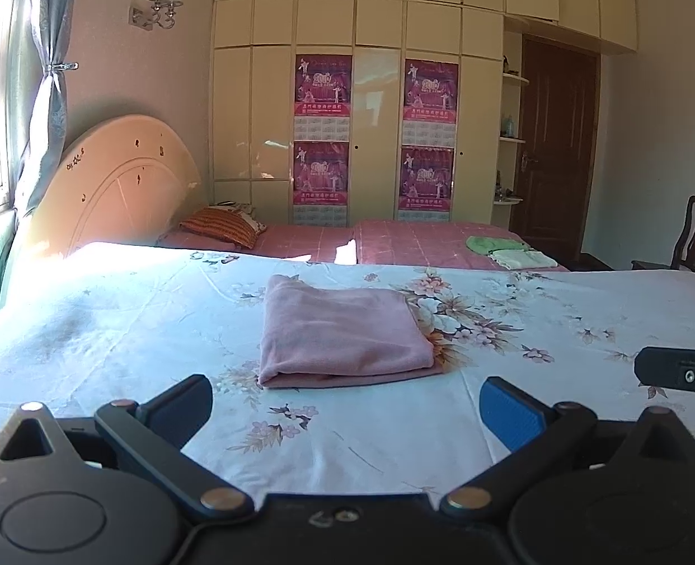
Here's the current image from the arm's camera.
Prompt: Are the camera and the point at (502, 20) separated by more than 200 in? Return a boolean.
Response: False

Prompt: Less than 4 in between the lens and the point at (271, 564)? Return a boolean.
Response: True

Prompt: How far off is the point at (252, 345) from the point at (271, 564)? Measure in inches.
Response: About 22.5 in.

Prompt: How far off is the point at (271, 267) from the point at (502, 20)? Measure in inches.
Response: About 105.6 in.

Prompt: Which of the point at (358, 414) and the point at (63, 294) is at the front, depth-wise?
Response: The point at (358, 414).

Prompt: How far from the camera would you say the point at (570, 337) is? Measure in inches.
Response: About 25.1 in.

